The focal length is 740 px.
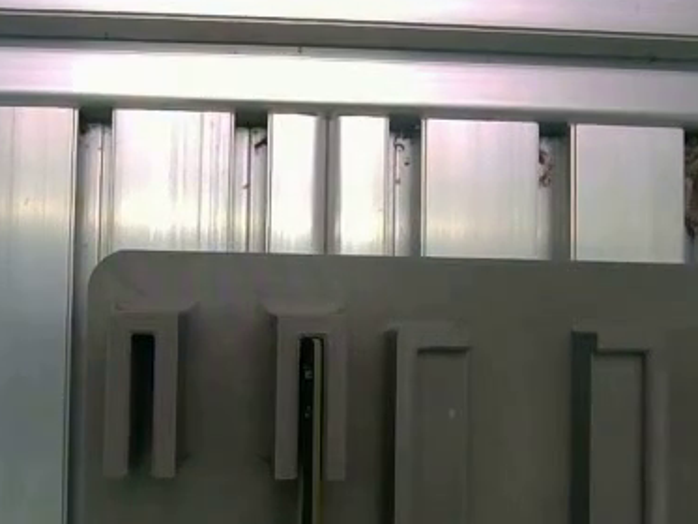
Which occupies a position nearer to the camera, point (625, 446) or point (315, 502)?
point (315, 502)

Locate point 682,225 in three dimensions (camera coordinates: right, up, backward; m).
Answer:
(0.087, 0.009, -0.206)

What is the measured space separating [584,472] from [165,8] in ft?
0.508

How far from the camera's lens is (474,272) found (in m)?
0.188

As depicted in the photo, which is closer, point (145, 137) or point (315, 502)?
point (315, 502)

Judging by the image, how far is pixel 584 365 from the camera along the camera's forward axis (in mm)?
185

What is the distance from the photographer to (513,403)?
187mm

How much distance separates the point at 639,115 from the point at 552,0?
0.038 meters

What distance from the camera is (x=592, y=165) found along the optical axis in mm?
203

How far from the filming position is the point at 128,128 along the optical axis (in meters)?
0.185

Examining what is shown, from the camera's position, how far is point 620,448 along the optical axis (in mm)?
182

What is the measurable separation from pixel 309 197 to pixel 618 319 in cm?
8.3

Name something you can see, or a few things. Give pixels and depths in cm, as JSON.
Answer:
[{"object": "ram", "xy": [309, 422], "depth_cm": 16.4}]

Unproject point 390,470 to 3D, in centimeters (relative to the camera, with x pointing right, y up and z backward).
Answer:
(1.0, -5.0, -17.8)

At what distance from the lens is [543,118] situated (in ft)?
0.666

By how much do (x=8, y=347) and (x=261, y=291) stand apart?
2.56 inches

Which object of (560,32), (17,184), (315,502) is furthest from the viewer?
(560,32)

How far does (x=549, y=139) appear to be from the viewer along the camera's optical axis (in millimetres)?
206
